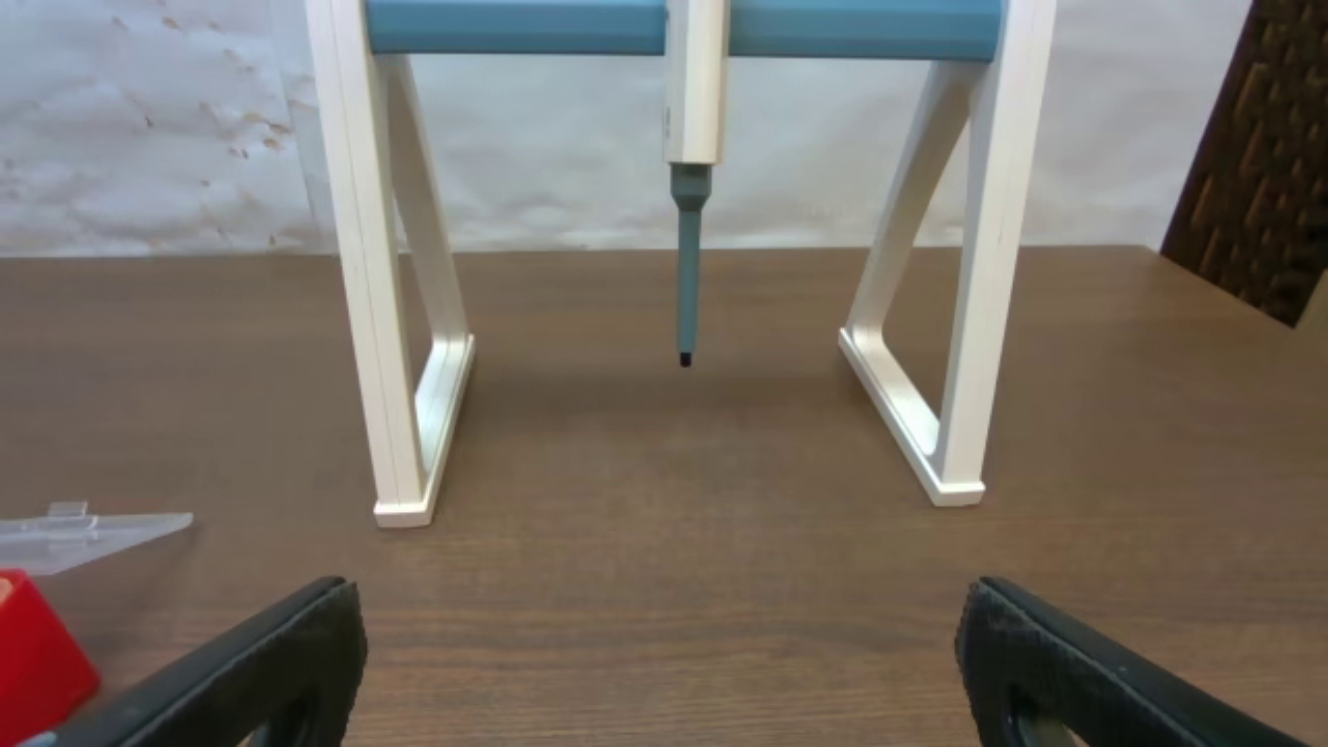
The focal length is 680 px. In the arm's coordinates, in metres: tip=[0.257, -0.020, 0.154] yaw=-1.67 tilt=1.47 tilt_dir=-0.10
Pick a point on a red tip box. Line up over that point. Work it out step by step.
Red tip box: pixel (48, 675)
Where the gripper would land: below the image
Offset right in the image ≈ -0.214 m
Offset up in the image ≈ 0.069 m
Image right, in the arm's axes = (cos(yaw), sin(yaw)) = (cos(-1.67), sin(-1.67)) = (-0.099, -0.995)
Image up, in the arm's axes = (-sin(yaw), cos(yaw)) = (0.995, -0.099)
Move = offset right · image right + offset up · image up = -0.214 · (-0.099, -0.995) + 0.069 · (0.995, -0.099) = (0.090, 0.206) m
Goal = tip + move = (0.257, -0.020) + (0.090, 0.206) = (0.347, 0.186) m
Length of the move = √(0.090² + 0.206²) = 0.225 m
Lined up before moving (within 0.02 m)? 0.225 ≥ 0.02, so no
